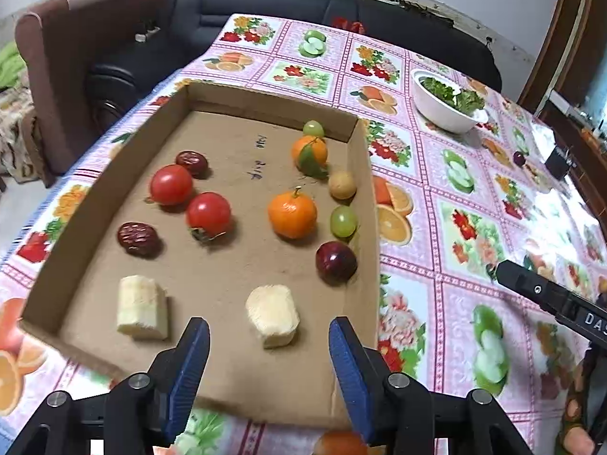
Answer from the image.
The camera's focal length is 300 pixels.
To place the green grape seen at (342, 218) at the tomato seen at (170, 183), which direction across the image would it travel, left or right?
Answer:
left
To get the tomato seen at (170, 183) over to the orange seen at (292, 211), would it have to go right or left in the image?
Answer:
right
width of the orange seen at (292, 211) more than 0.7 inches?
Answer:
Yes.
